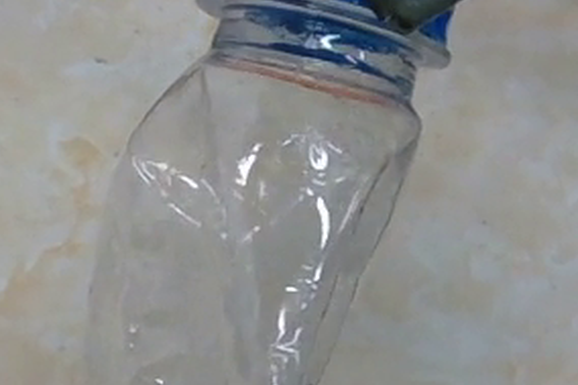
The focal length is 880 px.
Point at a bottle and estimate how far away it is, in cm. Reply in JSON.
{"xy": [269, 153], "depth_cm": 11.1}
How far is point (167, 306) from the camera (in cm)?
12.0
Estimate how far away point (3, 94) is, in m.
0.422
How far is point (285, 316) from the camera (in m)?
0.116
